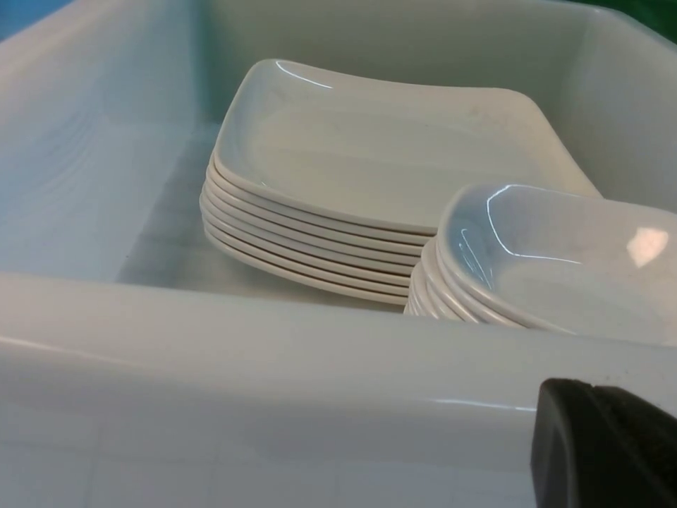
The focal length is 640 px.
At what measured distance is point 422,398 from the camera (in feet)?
0.403

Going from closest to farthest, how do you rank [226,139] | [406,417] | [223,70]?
[406,417]
[226,139]
[223,70]

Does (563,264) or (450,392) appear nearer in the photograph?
(450,392)

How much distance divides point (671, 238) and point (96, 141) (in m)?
0.293

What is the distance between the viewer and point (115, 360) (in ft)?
0.440

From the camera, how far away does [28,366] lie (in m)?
0.137

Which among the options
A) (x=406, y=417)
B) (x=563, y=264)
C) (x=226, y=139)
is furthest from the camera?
(x=226, y=139)

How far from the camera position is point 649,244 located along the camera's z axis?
284 millimetres

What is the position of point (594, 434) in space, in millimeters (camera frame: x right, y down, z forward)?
(36, 25, 89)

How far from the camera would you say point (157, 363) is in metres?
0.133

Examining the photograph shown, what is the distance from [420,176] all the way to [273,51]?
8.88 inches

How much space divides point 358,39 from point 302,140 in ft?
0.575

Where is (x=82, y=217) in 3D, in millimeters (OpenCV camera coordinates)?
(-135, -19, 341)

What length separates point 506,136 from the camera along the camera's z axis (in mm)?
489

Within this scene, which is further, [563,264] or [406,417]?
[563,264]

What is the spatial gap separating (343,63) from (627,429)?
21.01 inches

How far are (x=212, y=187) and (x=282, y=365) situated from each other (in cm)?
24.2

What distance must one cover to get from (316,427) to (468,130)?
40.8 centimetres

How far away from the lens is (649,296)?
268 mm

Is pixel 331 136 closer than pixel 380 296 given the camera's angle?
No

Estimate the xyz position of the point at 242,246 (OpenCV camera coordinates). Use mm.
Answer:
(-55, -4, 364)

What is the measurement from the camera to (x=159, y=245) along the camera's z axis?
425mm

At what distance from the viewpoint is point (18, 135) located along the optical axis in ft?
0.878
